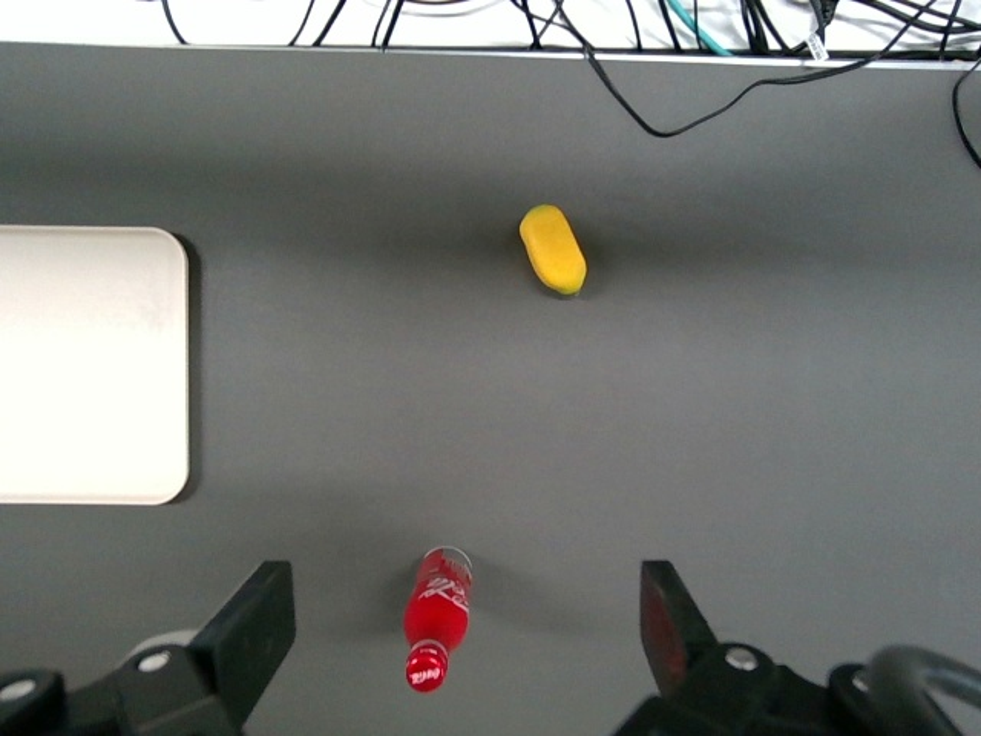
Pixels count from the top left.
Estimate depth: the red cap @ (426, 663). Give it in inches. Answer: 16.2 inches
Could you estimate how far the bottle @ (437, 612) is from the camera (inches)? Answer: 18.3 inches
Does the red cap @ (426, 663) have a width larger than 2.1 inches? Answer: no
